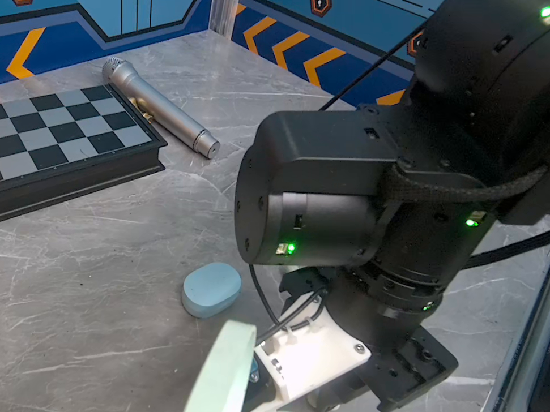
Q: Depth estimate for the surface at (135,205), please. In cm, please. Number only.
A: 43
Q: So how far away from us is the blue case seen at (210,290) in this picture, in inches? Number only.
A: 14
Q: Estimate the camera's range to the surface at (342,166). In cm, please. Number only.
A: 18
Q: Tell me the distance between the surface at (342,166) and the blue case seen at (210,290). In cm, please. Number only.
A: 21
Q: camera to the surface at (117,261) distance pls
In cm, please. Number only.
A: 36
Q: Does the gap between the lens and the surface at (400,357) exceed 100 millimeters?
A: yes
